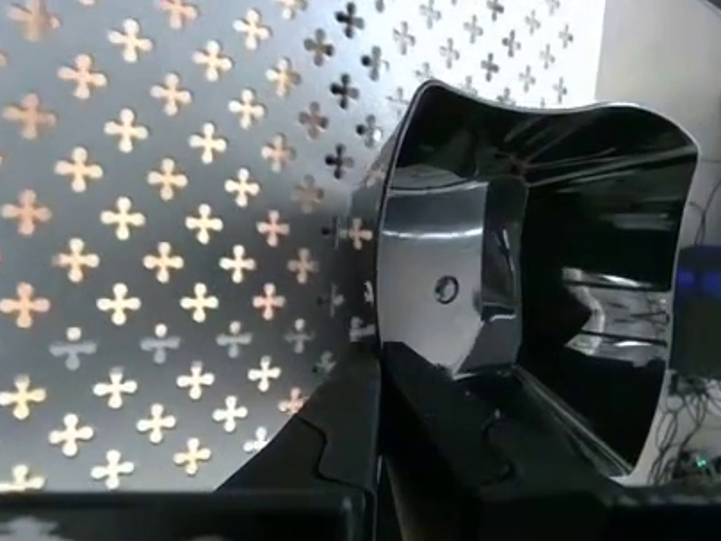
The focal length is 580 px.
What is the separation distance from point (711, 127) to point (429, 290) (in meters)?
2.592

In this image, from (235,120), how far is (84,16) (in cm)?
3.3

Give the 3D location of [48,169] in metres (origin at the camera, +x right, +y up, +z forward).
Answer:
(-0.054, 0.018, 0.098)

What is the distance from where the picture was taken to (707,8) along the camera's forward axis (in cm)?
218.9

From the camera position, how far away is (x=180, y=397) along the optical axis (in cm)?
11.9

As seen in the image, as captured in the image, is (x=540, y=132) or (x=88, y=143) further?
(x=540, y=132)

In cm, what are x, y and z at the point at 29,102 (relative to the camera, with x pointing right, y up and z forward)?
(-5.6, 2.9, 9.6)

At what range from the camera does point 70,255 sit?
102 millimetres

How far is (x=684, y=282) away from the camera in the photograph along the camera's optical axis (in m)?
2.051

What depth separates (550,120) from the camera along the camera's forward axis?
139mm

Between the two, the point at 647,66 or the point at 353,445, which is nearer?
the point at 353,445

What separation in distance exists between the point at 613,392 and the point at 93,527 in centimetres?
15.3

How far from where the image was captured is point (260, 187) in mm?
124

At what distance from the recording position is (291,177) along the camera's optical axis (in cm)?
12.8

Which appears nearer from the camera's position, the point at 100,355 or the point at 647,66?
the point at 100,355

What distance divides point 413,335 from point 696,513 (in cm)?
12.3

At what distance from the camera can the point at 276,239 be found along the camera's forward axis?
12.9cm

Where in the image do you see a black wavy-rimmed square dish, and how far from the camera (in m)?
(606, 209), 0.162 m
